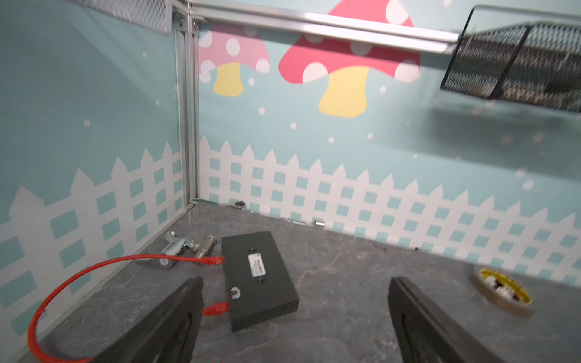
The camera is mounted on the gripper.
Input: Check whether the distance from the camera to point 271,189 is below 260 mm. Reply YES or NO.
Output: NO
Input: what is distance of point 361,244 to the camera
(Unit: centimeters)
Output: 48.5 cm
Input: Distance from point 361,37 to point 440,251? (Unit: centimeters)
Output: 53.7 cm
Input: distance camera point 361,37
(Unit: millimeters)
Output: 390 mm
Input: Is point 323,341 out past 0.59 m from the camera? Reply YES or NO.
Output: NO
